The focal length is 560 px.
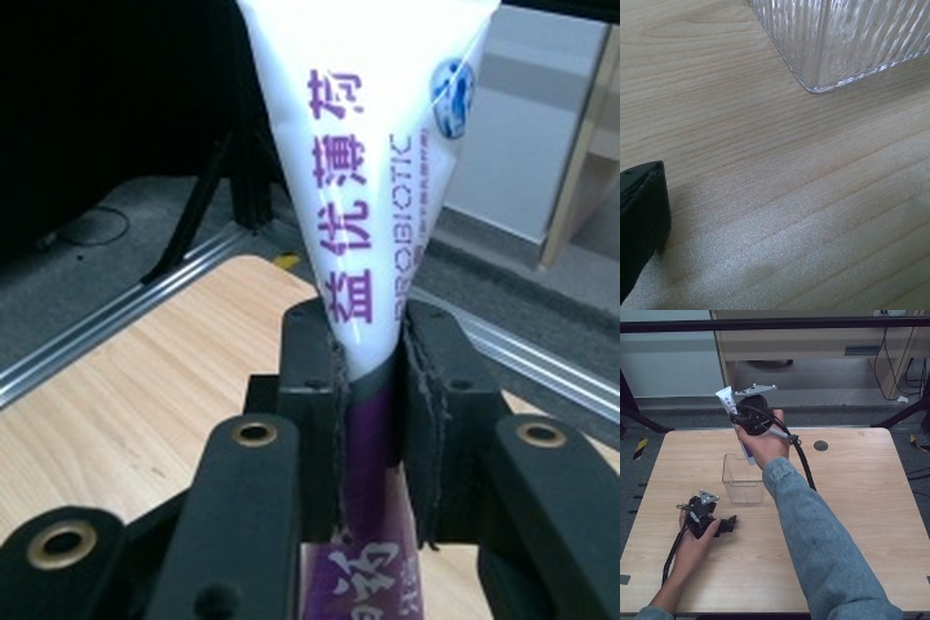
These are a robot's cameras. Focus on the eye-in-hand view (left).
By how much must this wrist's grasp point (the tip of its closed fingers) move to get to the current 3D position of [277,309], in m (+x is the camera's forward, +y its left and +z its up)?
(0.377, 0.038, 0.008)

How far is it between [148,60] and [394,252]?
1564mm

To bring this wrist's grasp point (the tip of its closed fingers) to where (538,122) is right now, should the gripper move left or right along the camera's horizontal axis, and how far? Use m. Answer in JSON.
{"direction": "right", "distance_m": 0.490}

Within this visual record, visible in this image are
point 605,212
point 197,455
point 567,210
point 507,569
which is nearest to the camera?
point 507,569

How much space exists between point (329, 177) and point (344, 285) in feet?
0.06

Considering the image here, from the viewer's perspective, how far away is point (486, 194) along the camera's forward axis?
1.40 metres

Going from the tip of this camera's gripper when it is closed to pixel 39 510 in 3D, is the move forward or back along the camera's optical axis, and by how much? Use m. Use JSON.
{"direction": "forward", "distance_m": 0.249}

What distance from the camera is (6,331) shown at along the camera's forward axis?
1.38m

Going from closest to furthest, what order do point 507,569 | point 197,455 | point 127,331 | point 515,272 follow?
point 507,569 < point 197,455 < point 127,331 < point 515,272

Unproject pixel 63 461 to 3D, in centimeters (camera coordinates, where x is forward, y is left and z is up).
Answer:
(38.7, 17.0, -10.4)

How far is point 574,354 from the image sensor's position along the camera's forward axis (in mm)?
1205

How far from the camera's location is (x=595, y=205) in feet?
4.99

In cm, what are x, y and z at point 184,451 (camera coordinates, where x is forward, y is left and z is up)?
(38.7, 8.6, -9.7)

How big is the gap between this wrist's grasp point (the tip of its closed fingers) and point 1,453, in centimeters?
37.3

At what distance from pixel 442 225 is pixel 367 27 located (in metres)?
1.50

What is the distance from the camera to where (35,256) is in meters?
1.58

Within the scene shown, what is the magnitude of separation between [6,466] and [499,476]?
0.40 metres

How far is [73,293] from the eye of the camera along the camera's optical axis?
1472 mm

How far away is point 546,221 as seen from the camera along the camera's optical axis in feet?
4.38

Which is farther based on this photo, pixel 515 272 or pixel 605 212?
pixel 605 212

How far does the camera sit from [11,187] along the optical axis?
135.8 cm

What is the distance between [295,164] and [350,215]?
12 millimetres

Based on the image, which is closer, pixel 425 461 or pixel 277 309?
pixel 425 461

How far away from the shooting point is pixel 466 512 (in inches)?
3.07

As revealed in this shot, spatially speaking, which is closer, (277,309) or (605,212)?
(277,309)

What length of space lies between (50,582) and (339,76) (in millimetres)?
72

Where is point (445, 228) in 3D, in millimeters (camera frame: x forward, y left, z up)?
(1518, -367, 221)
